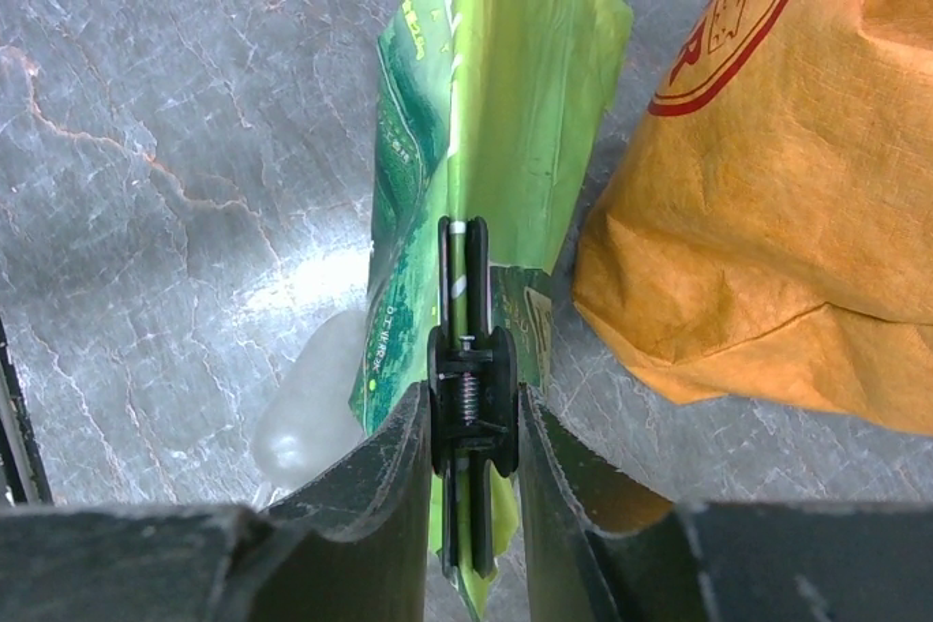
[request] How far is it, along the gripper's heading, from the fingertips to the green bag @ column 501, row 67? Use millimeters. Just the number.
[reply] 89
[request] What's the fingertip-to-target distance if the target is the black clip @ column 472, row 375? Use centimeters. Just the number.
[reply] 0.7
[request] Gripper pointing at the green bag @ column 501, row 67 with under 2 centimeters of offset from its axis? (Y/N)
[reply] N
